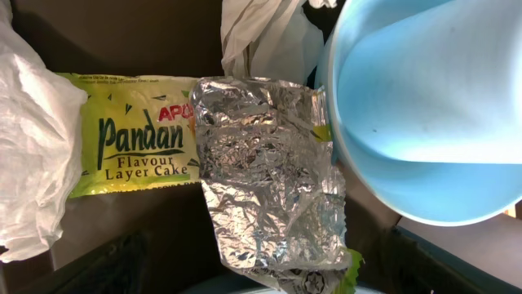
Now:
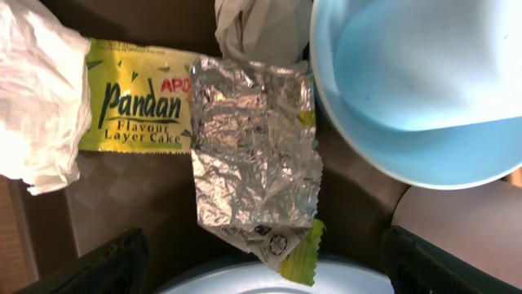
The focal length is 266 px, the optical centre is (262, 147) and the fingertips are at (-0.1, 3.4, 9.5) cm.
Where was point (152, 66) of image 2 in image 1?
[146, 96]
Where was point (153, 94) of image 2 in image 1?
[151, 124]
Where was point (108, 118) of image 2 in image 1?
[106, 156]
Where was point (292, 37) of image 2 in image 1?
[298, 65]
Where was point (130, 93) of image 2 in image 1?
[126, 127]
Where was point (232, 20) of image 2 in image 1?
[242, 51]
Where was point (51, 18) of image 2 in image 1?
[38, 61]
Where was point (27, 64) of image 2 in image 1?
[9, 115]
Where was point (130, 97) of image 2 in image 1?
[126, 131]
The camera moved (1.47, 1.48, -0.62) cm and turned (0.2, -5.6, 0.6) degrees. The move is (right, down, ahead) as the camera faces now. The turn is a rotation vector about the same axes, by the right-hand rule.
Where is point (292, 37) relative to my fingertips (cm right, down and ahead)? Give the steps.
Same point in image 1: (298, 65)
Lens distortion: small
With the camera's turn undone = (298, 65) rotated by (-0.2, 5.6, -0.6) degrees = (324, 64)
Disparity in x = 324 − 292 = 32 px
Pixels from centre = 324 − 262 = 62 px
Depth = (focal length × move right − pixels from centre × move ahead) ÷ disparity = (266 × 1.47 − 62 × (-0.62)) ÷ 32 = (391.02 − (-38.44)) ÷ 32 = 429.46 ÷ 32 = 13.4 cm
Right of the camera = (x − centre x) × depth ÷ focal length = (292 − 262) × 13.4 ÷ 266 = 1.5 cm
Down from the camera = (y − centre y) × depth ÷ focal length = (37 − 147) × 13.4 ÷ 266 = -5.5 cm
From the fingertips = (right, down, depth) − fingertips = (1.5, -5.5, 13.4) − (-0.1, 3.4, 9.5) = (1.6, -8.9, 3.9) cm
Between the fingers? no
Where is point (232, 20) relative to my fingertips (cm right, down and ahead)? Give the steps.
Same point in image 1: (242, 51)
Lens distortion: small
With the camera's turn undone = (242, 51) rotated by (-0.2, 5.6, -0.6) degrees = (267, 52)
Disparity in x = 267 − 232 = 35 px
Pixels from centre = 267 − 262 = 5 px
Depth = (focal length × move right − pixels from centre × move ahead) ÷ disparity = (266 × 1.47 − 5 × (-0.62)) ÷ 35 = (391.02 − (-3.1)) ÷ 35 = 394.12 ÷ 35 = 11.3 cm
Right of the camera = (x − centre x) × depth ÷ focal length = (232 − 262) × 11.3 ÷ 266 = -1.3 cm
Down from the camera = (y − centre y) × depth ÷ focal length = (20 − 147) × 11.3 ÷ 266 = -5.4 cm
From the fingertips = (right, down, depth) − fingertips = (-1.3, -5.4, 11.3) − (-0.1, 3.4, 9.5) = (-1.2, -8.8, 1.8) cm
Between the fingers? no
